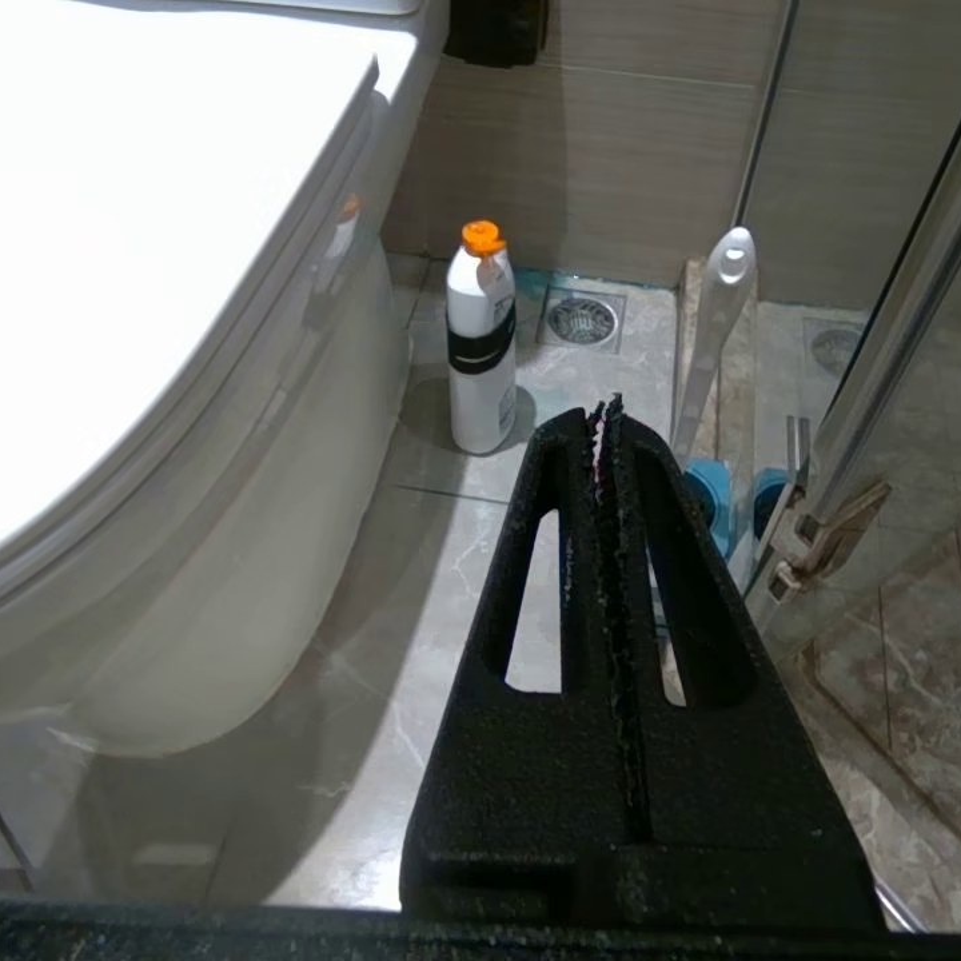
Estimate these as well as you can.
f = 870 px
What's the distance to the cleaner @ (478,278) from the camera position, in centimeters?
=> 71.2 centimeters.
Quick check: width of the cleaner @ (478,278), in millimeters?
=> 60 millimeters.
